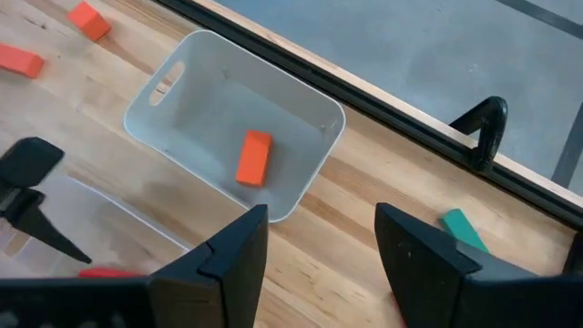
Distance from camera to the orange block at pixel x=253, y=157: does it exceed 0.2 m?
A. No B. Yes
B
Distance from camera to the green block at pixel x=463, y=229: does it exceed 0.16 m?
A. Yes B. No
A
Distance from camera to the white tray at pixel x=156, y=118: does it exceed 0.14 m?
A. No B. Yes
B
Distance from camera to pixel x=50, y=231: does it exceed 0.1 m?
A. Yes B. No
A
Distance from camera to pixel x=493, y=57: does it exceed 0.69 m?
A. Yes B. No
A
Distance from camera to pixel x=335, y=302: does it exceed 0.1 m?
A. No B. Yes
B
